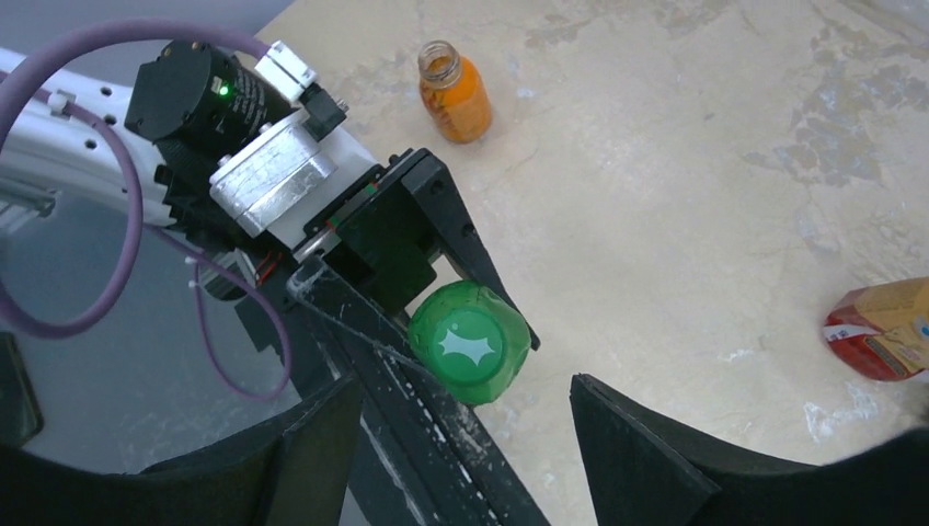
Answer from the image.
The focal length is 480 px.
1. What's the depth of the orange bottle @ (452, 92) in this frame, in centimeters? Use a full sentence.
The distance from the camera to the orange bottle @ (452, 92) is 45.0 centimeters.
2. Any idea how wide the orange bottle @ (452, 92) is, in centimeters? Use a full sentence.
The physical width of the orange bottle @ (452, 92) comes out to 6.0 centimeters.
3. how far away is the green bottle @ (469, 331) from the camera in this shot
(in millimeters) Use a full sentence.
The depth of the green bottle @ (469, 331) is 174 millimeters.
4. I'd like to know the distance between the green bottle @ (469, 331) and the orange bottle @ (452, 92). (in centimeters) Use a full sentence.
The vector from the green bottle @ (469, 331) to the orange bottle @ (452, 92) has a length of 33.5 centimeters.
